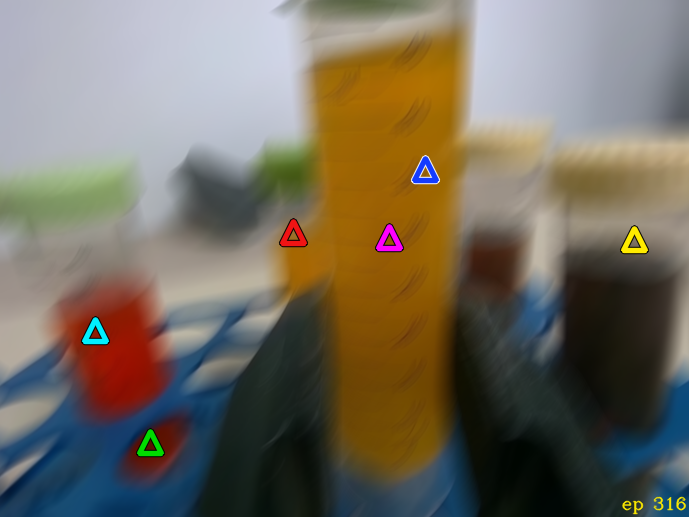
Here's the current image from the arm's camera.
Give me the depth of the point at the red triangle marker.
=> About 148 mm.
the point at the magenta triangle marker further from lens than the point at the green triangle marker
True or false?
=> False.
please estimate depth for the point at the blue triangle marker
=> About 71 mm.
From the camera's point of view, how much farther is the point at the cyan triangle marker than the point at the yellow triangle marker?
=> About 34 mm.
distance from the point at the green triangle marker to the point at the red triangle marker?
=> About 88 mm.
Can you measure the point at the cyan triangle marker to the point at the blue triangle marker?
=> About 122 mm.
